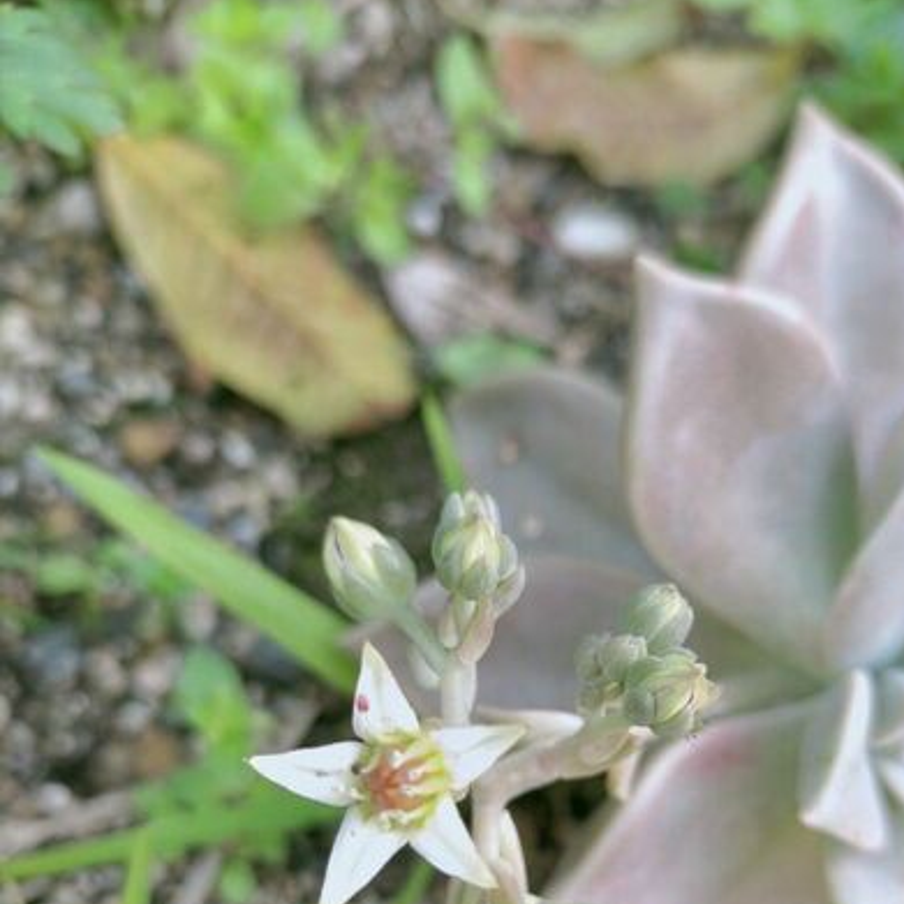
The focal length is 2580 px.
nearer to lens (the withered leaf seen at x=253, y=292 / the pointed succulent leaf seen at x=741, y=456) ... pointed succulent leaf
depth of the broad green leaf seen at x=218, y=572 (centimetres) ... 27.3
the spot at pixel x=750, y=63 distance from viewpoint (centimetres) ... 34.2
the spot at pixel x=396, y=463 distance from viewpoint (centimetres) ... 31.2
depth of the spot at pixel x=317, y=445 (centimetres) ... 31.1
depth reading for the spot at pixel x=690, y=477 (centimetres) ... 26.6
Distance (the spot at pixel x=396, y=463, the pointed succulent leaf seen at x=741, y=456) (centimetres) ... 5.8
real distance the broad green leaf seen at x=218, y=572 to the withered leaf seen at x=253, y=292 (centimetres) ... 5.2
